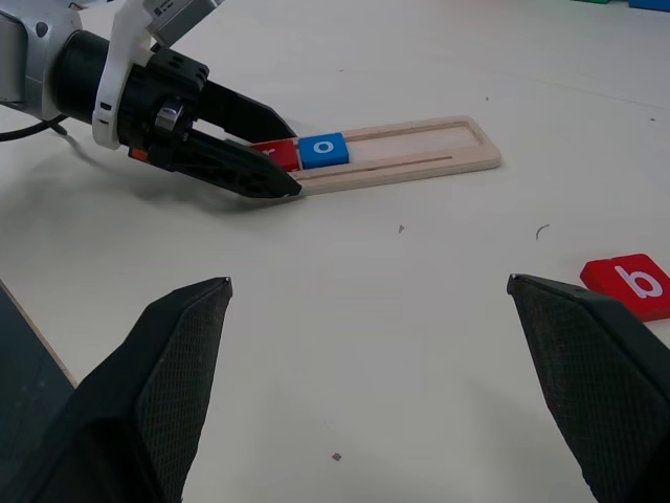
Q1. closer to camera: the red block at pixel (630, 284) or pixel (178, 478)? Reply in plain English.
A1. Pixel (178, 478), by the look of it.

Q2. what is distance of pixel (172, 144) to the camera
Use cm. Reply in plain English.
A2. I'd estimate 22.0 cm.

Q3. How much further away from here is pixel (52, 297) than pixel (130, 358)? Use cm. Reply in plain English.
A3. Pixel (52, 297) is 15.4 cm farther back.

